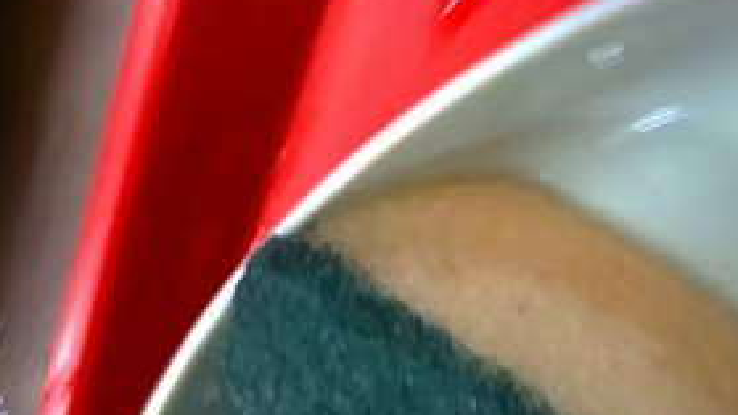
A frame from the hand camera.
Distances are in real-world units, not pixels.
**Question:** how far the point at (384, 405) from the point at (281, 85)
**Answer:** roughly 4.0 centimetres

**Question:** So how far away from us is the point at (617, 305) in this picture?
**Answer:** roughly 8.3 centimetres

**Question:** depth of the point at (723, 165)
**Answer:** roughly 8.5 centimetres

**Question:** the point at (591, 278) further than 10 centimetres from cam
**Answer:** nope

